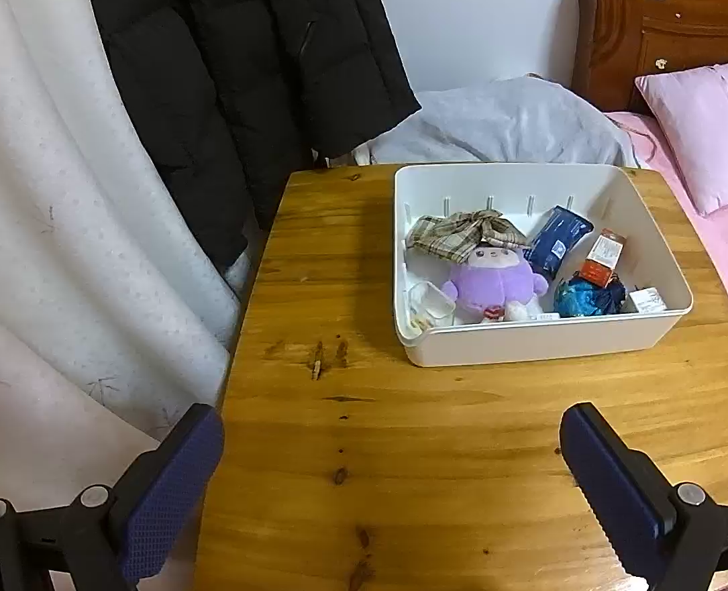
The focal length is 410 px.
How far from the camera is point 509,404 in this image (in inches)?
14.92

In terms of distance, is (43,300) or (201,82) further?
(201,82)

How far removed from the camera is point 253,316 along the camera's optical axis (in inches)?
19.33

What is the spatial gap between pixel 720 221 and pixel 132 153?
1.005m

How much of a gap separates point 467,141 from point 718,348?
1.828 ft

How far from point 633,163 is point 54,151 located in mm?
864

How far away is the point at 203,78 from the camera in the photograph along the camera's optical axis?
44.7 centimetres

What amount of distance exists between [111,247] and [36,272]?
0.088 m

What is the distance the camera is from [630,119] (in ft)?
2.508

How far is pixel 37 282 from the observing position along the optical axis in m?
0.304

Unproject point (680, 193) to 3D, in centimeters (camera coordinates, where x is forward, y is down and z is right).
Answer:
(65.6, -21.2, 65.4)

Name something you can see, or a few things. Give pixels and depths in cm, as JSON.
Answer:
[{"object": "dark blue packet", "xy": [557, 238], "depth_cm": 45.3}, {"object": "small wooden table", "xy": [421, 478], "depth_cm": 34.9}, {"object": "white plastic bin", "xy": [547, 342], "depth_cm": 36.6}, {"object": "black coat", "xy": [246, 29], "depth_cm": 43.9}, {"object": "purple plush doll", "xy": [490, 284], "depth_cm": 39.9}, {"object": "plaid cloth bow", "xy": [460, 231], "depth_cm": 45.9}]

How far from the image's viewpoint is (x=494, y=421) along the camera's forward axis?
370 millimetres

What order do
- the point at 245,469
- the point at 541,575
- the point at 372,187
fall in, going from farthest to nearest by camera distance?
1. the point at 372,187
2. the point at 245,469
3. the point at 541,575

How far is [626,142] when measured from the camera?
2.074 feet

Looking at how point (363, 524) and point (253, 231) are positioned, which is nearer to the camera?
point (363, 524)

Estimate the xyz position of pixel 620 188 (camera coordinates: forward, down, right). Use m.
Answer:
(0.452, -0.139, 0.333)

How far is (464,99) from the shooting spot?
30.05 inches
